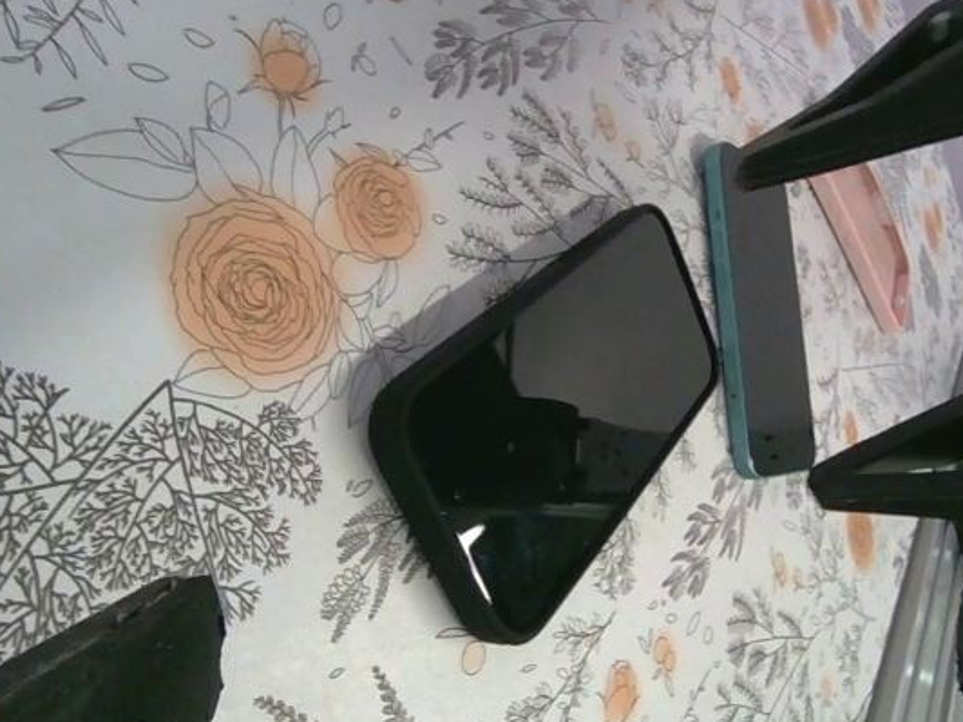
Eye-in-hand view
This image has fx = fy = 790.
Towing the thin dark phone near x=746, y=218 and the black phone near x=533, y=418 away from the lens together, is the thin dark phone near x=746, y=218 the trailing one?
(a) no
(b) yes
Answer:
(a)
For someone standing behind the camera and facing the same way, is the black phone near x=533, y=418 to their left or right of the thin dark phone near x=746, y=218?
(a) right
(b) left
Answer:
(b)
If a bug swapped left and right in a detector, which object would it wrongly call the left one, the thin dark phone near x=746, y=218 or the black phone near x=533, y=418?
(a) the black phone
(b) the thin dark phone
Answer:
(b)
